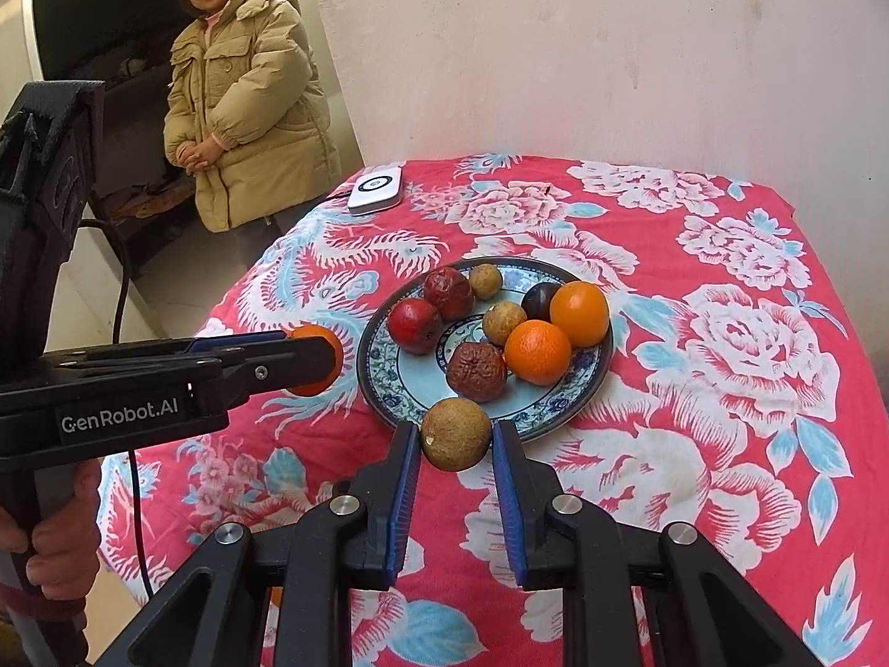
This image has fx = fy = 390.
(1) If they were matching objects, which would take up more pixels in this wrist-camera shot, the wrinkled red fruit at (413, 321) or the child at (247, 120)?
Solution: the wrinkled red fruit
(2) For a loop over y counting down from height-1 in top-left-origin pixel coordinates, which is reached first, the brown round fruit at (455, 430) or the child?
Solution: the brown round fruit
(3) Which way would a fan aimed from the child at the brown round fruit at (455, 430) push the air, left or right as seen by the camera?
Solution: right
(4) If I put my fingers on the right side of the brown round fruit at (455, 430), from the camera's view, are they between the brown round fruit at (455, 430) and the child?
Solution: no
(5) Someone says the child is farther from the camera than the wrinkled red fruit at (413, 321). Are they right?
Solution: yes
